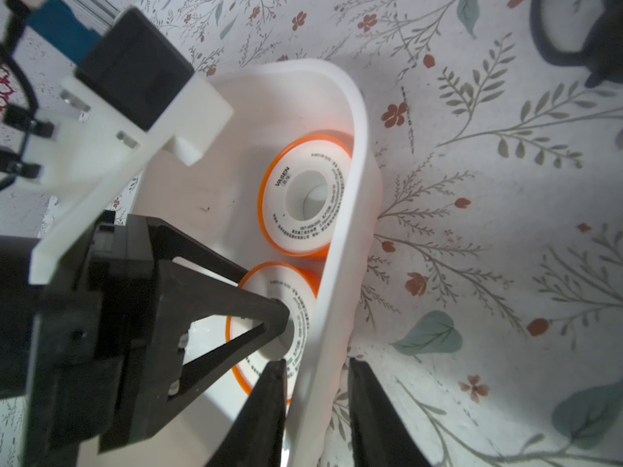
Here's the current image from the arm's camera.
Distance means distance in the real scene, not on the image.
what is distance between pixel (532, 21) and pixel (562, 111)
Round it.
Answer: 2 inches
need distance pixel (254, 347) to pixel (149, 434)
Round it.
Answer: 2 inches
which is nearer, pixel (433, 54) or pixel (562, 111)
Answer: pixel (562, 111)
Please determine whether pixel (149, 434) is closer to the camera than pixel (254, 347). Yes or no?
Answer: yes
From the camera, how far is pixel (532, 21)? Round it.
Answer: 5 inches
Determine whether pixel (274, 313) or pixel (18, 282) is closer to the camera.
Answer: pixel (18, 282)
